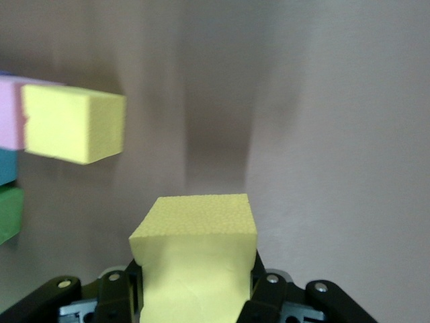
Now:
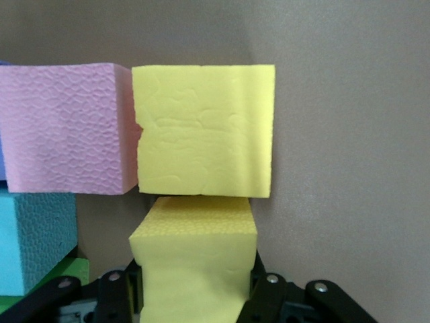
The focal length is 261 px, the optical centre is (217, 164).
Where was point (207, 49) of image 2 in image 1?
[93, 71]
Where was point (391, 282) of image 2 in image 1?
hidden
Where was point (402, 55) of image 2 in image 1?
[203, 93]
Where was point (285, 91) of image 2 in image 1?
[136, 104]
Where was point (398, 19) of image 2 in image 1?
[201, 71]
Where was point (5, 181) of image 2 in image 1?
out of view
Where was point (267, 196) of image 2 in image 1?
[85, 162]
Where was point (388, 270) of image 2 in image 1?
hidden
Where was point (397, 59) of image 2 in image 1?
[200, 95]
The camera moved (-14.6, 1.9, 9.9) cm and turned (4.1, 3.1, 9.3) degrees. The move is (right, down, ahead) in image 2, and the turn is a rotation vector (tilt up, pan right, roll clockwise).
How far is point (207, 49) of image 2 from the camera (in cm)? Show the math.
In image 1: (93, 71)
Lens distortion: small
Corrected for the turn = (93, 71) rotated by (-4.1, -3.1, -9.3) degrees = (66, 111)
Disparity in x = 66 - 207 = -141 px
Pixels from centre = 66 - 217 = -151 px
Depth = (focal length · move right - pixels from centre · move ahead) / disparity = (261 · (-14.6) - (-151) · 9.9) / (-141) = (-3810.6 - (-1494.9)) / (-141) = -2315.7 / (-141) = 16.4 cm
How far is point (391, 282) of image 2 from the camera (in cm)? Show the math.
In image 1: hidden, so can't triangulate
Depth by eye ≈ 18.1 cm
